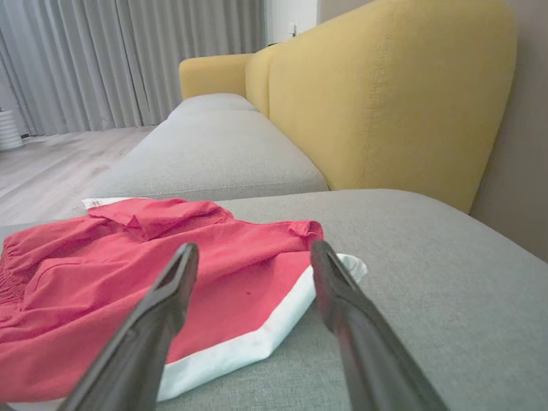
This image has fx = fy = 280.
The distance from the camera to the shorts at pixel (142, 268) is 0.7 feet.
The distance separating the shorts at pixel (142, 268) and the spot at (198, 184) is roughly 1.3 feet.
The direct distance between the spot at (153, 236) and the spot at (228, 25) works out to 11.6 feet.
The spot at (92, 142) lies at a distance from the spot at (11, 62) of about 4.9 feet.
The camera sees the spot at (546, 324) at a depth of 0.7 feet.
The actual distance between the spot at (64, 104) and the spot at (546, 324) is close to 13.5 feet.
